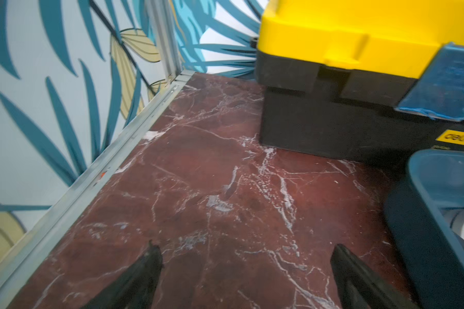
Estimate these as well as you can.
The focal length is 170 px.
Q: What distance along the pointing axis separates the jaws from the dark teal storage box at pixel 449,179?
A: Approx. 10.2 centimetres.
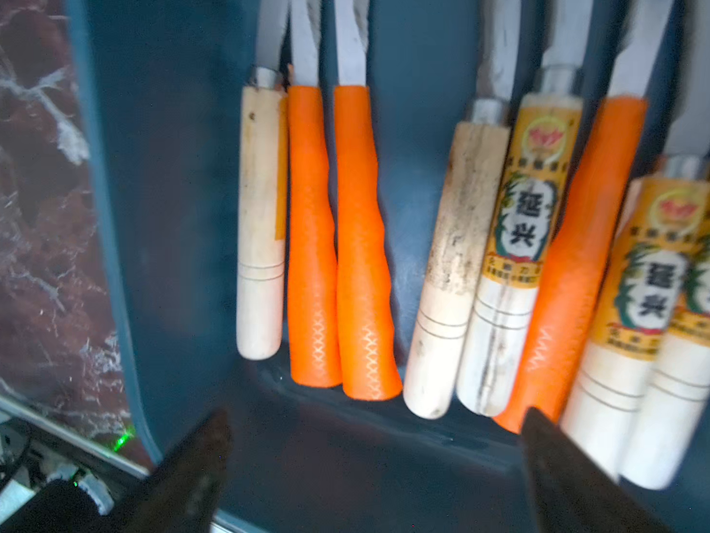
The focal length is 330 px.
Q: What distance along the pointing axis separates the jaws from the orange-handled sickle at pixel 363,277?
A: Approx. 7.1 centimetres.
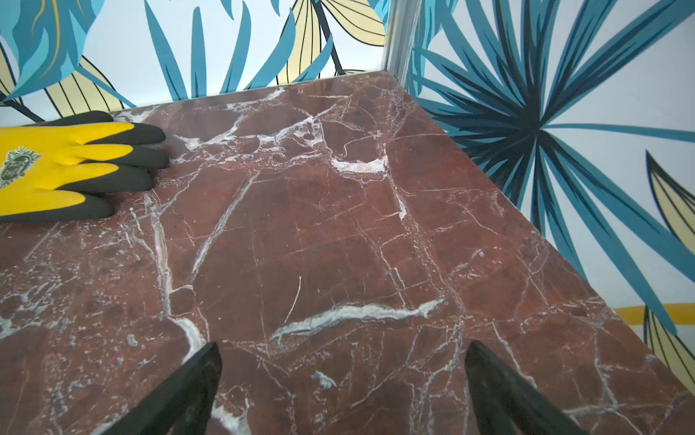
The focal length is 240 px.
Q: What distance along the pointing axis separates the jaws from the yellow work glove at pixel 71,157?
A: Approx. 16.6 centimetres.
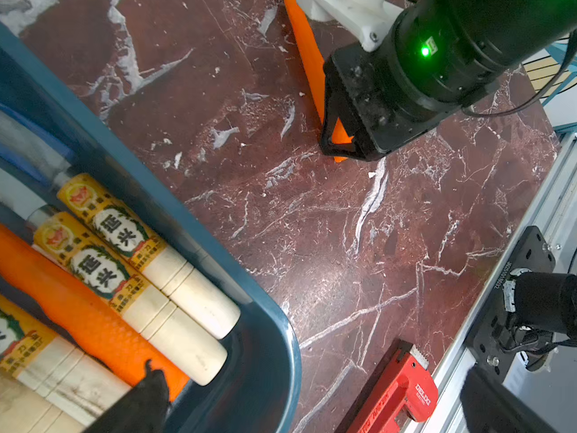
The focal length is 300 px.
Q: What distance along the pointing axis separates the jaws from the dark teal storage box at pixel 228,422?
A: Approx. 5.1 centimetres.
